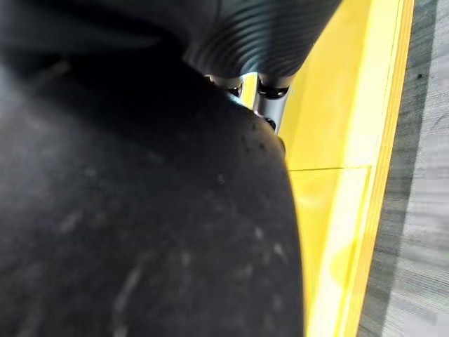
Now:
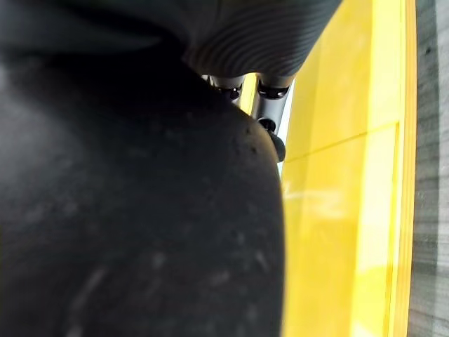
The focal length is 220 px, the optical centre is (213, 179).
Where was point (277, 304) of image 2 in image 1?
on the gripper
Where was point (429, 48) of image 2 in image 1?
[421, 74]
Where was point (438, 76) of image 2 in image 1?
[424, 109]
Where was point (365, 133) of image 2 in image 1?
[340, 168]
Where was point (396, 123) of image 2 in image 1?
[369, 167]
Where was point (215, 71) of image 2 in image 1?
on the gripper
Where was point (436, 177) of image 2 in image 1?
[403, 212]
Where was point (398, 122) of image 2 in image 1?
[370, 166]
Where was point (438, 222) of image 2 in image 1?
[398, 254]
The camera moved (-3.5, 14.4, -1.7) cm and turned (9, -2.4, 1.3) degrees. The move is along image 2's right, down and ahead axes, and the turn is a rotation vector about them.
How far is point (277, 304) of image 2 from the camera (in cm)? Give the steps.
In image 1: it moves with the camera, so can't triangulate
Depth ~ 5.2 cm
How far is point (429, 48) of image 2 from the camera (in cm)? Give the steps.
In image 1: (421, 74)
Lens distortion: small
Without the rotation = (421, 74) rotated by (-9, 2.4, -1.3) degrees = (423, 106)
Disparity in y = 106 - 48 = 58 px
Pixels from centre = 106 - 179 = -73 px
Depth = (focal length * move down - pixels from centre * move ahead) / disparity = (220 * 14.4 - (-73) * (-1.7)) / 58 = (3168 - 124.1) / 58 = 3043.9 / 58 = 52.5 cm
